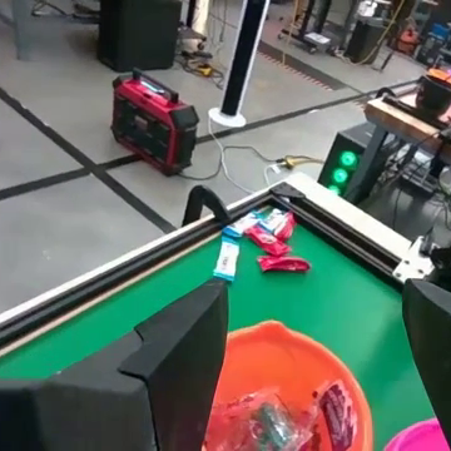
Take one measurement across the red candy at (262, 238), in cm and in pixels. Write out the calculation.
Actual size ~ 7.9 cm
Edges: (248, 229), (283, 253)
Size in the image = sqrt((283 - 248)**2 + (253 - 229)**2) = 42 px
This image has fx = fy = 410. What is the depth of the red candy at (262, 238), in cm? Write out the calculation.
Depth = focal length * actual size / size in the image = 410 * 7.9 / 42 = 77.1 cm
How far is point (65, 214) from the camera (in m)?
1.875
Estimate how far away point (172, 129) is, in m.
2.160
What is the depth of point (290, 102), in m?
3.991
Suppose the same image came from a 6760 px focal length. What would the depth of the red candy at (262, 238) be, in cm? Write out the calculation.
Depth = focal length * actual size / size in the image = 6760 * 7.9 / 42 = 1271.5 cm
